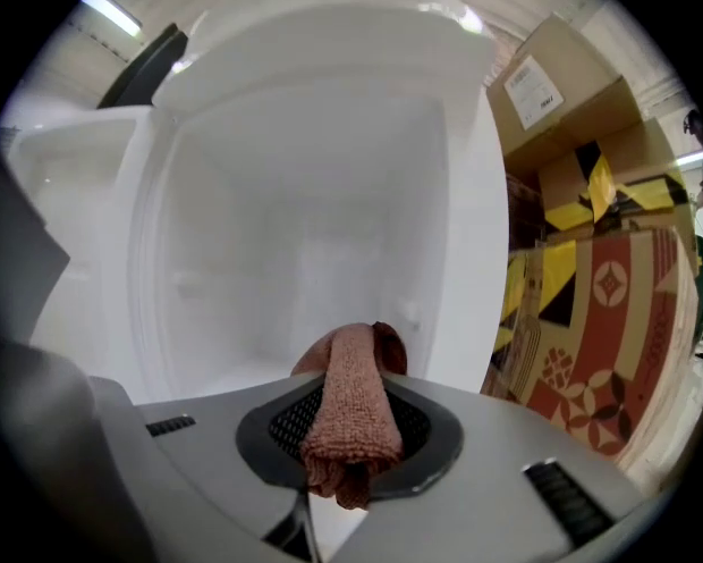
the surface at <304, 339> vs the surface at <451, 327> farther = surface at <304, 339>
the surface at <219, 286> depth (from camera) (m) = 0.183
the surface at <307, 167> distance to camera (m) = 0.183
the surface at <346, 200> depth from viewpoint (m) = 0.238
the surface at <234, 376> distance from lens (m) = 0.196
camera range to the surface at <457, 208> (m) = 0.071
